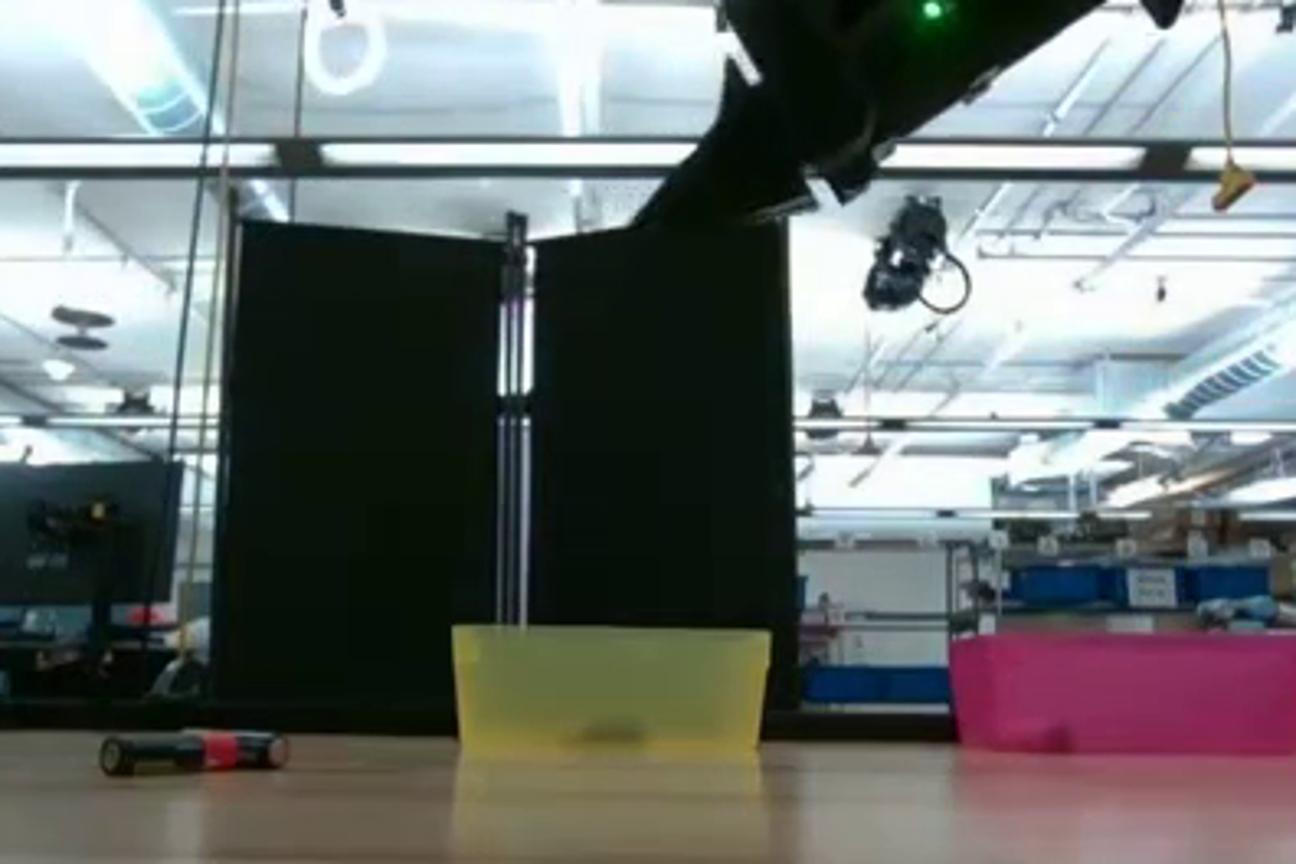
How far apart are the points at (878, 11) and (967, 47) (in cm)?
3.4
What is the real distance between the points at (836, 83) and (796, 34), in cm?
1.9
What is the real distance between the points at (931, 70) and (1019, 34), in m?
0.034
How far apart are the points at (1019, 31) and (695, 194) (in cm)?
12.8
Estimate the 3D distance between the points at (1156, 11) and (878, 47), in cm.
10.3
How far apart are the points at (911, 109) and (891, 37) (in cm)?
2.7
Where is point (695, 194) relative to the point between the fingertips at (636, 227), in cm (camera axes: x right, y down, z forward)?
2.3, -0.6, -2.2
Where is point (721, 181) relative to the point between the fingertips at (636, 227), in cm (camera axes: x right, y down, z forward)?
3.3, -0.9, -2.7
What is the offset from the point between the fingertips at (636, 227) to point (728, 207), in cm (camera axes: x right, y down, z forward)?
3.5, 0.1, -2.7
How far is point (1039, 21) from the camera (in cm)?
38.0
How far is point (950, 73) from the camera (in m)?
0.388
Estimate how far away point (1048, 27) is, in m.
0.385
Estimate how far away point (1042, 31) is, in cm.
38.5
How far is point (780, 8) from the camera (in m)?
0.329
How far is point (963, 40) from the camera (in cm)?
38.0
